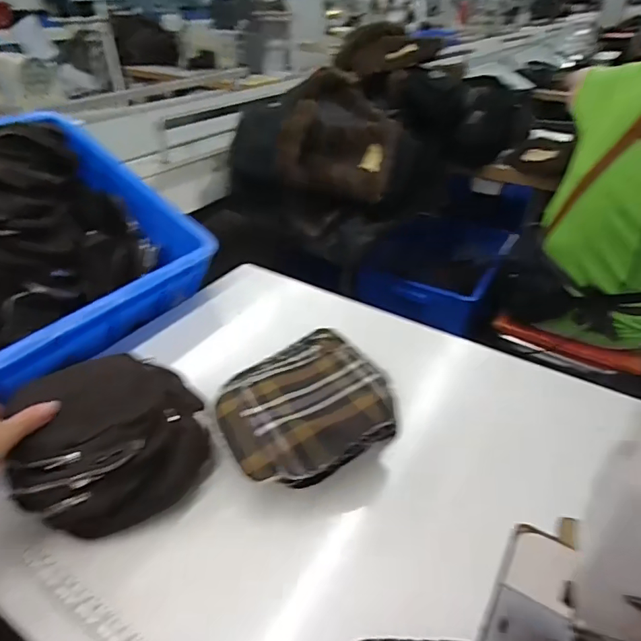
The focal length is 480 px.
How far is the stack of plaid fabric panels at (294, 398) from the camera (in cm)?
50.5
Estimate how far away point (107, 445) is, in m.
0.428
